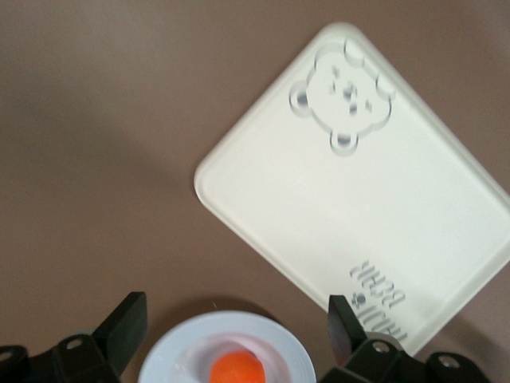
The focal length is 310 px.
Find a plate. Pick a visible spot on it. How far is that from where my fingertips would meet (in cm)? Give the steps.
Where the fingertips would meet: pixel (238, 311), depth ~ 16.4 cm
Plate: pixel (176, 354), depth ~ 37.6 cm
Ahead = object depth - fingertip depth = 37.6 - 16.4 = 21.2 cm
Right of the fingertips ~ -8.9 cm
Down from the fingertips ~ 13.3 cm
Distance = sqrt(ahead**2 + right**2 + down**2) = sqrt(21.2**2 + (-8.9)**2 + 13.3**2) = 26.6 cm
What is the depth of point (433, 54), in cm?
37.3
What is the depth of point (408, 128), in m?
0.38
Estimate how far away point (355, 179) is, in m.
0.38
